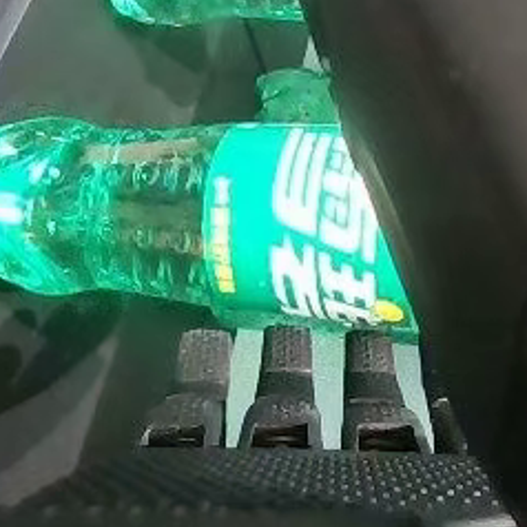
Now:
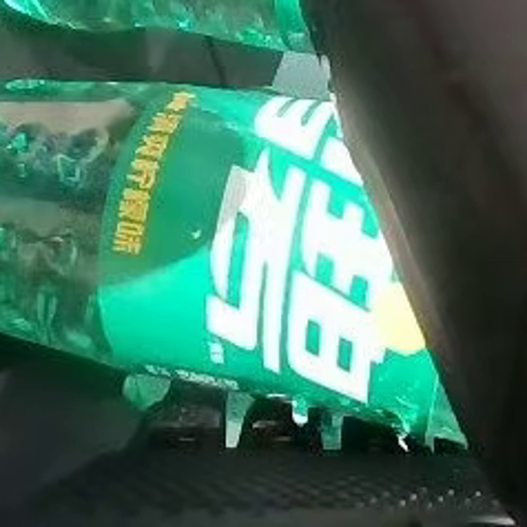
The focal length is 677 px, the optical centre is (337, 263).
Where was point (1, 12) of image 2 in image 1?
[115, 18]
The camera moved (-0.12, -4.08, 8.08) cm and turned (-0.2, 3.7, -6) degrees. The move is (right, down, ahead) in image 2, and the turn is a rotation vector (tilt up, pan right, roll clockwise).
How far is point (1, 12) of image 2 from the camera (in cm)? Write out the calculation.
In image 1: (115, 18)
Lens distortion: small
With the camera's turn undone = (115, 18) rotated by (0.2, -3.7, 6) degrees = (93, -15)
Disparity in x = 93 - 1 = 92 px
Pixels from centre = 93 - 337 = -244 px
Depth = (focal length · move right - pixels from centre · move ahead) / disparity = (677 · (-0.12) - (-244) · 8.08) / 92 = (-81.24 - (-1971.52)) / 92 = 1890.28 / 92 = 20.5 cm
